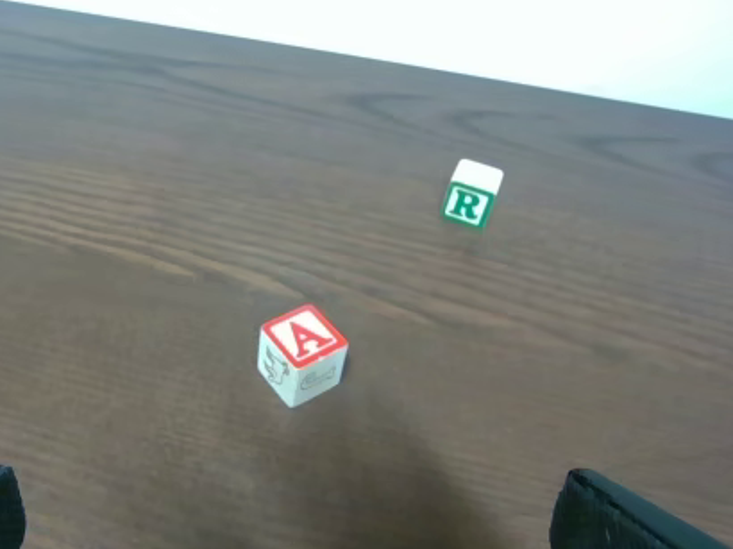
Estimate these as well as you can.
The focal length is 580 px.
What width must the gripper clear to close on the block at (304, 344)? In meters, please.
0.042 m
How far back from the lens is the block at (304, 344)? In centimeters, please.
26.2 cm
